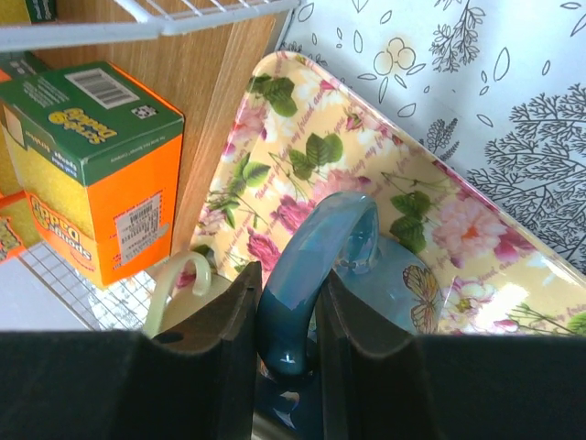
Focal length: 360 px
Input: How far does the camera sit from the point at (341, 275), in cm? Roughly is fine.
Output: 16 cm
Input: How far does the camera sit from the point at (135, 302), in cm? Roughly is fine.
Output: 46 cm
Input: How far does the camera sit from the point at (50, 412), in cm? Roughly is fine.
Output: 3 cm
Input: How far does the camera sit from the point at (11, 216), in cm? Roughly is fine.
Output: 28 cm
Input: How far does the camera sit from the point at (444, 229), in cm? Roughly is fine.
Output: 17 cm
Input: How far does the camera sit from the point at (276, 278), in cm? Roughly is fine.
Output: 11 cm
